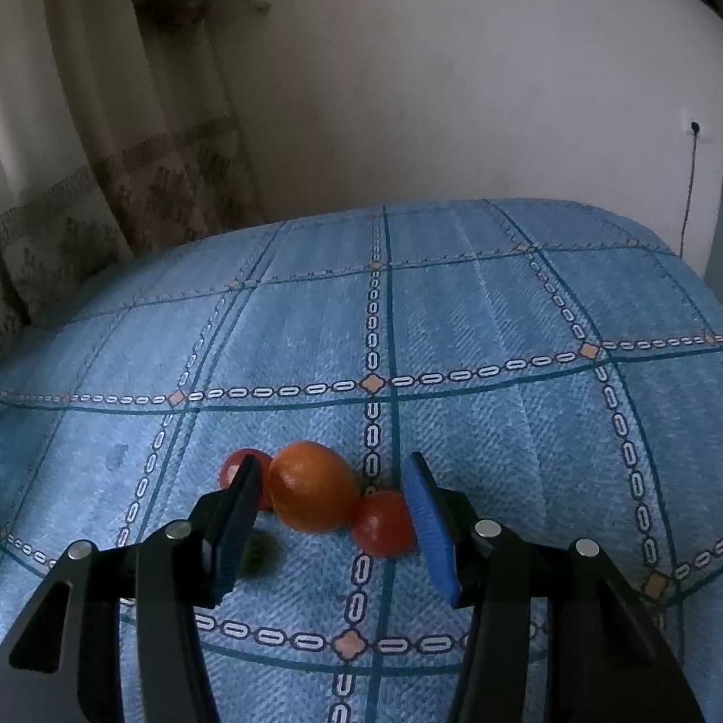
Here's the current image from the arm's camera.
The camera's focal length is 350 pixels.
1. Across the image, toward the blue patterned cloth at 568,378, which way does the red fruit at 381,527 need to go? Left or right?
right
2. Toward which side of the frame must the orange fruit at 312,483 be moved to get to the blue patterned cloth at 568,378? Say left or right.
right
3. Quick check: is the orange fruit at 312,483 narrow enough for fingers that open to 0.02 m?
no
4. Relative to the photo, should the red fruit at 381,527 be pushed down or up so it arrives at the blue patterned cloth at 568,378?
up
